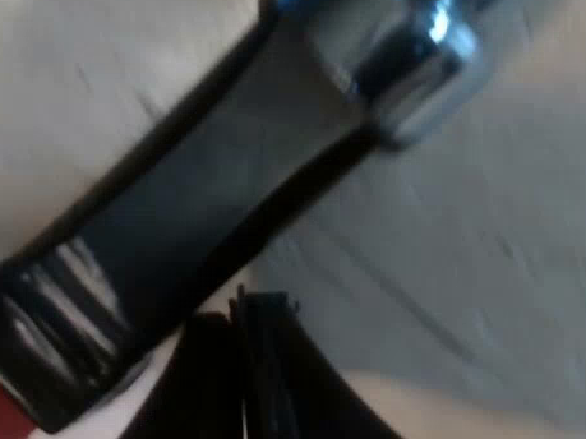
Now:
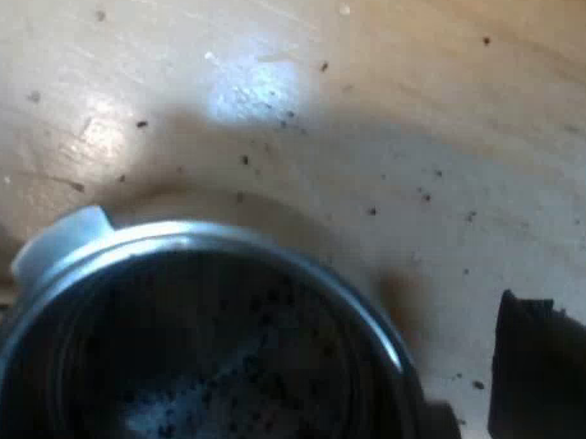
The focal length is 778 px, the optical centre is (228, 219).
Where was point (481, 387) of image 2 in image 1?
out of view
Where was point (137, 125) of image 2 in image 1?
out of view
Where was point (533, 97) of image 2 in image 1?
out of view
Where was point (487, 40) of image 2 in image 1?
out of view
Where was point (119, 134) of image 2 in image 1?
out of view
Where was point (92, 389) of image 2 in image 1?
out of view
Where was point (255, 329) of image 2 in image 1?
out of view
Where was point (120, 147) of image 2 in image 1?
out of view
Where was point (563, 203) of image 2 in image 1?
out of view
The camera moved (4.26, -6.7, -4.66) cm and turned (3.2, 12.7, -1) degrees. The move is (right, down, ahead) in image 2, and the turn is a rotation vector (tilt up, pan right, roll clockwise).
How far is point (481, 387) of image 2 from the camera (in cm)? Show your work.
Match in image 1: out of view, so can't triangulate
Depth ~ 13.4 cm
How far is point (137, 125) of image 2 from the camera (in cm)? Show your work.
Match in image 1: out of view, so can't triangulate
Depth ~ 13.1 cm
